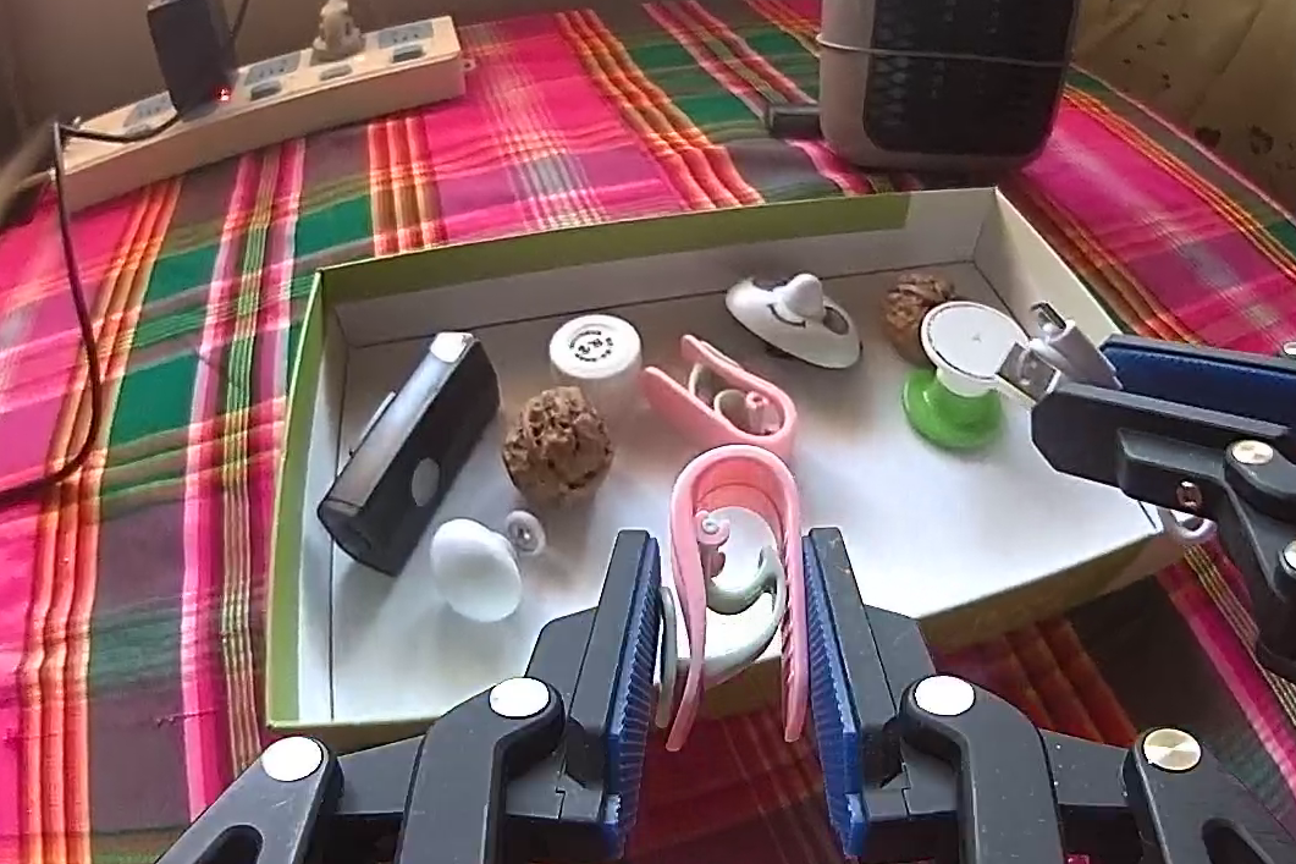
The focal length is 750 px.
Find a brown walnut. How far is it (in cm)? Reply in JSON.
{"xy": [558, 447], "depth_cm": 18.2}
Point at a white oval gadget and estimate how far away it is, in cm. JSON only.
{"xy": [794, 319], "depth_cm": 22.4}
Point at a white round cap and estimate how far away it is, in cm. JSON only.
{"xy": [595, 356], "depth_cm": 21.3}
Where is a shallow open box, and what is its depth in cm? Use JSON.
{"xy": [305, 411], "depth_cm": 18.0}
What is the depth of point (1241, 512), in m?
0.10
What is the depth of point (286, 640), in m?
0.14
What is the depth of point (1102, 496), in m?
0.21
